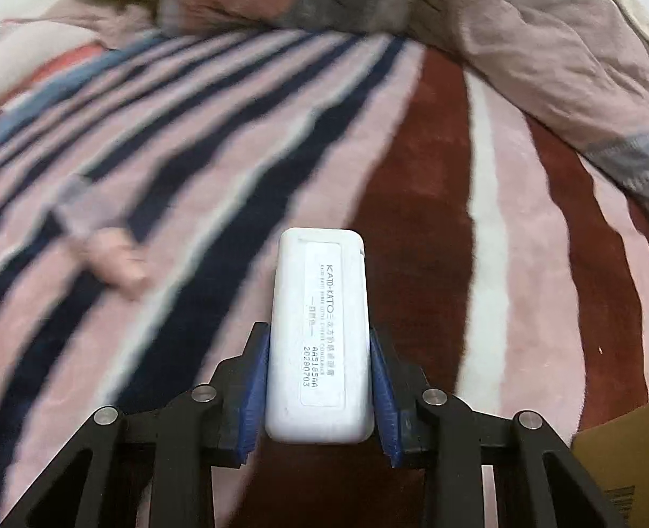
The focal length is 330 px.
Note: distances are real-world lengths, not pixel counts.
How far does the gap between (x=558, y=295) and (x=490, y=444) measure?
0.141 meters

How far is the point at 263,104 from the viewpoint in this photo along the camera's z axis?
0.271m

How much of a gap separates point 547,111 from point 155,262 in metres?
0.455

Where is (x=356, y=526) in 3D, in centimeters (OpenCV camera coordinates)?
(1.3, 10.0, 9.6)

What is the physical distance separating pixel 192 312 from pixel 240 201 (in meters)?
0.076

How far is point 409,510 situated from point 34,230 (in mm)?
270

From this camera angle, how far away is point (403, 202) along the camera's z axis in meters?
0.200

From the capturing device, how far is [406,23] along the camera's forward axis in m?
0.500

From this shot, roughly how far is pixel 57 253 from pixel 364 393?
0.193 meters

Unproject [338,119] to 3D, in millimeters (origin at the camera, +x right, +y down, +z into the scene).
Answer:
(13, -123, 263)

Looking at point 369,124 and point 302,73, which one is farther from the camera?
point 302,73

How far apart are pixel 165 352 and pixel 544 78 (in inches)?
19.43

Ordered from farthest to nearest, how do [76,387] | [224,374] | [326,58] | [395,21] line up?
[395,21] → [326,58] → [76,387] → [224,374]

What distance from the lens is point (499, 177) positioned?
0.767 feet

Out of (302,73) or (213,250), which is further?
(302,73)

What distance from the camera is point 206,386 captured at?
0.080 meters

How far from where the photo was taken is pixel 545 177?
0.813 feet

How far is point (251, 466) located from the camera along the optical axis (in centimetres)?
10.7

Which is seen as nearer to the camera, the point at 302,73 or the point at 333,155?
the point at 333,155

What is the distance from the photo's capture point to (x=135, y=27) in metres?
0.405

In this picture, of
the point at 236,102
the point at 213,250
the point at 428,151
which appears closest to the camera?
the point at 213,250

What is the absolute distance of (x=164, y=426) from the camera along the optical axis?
0.208ft

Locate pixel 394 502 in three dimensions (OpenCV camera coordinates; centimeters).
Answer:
(2.8, 9.3, 10.2)
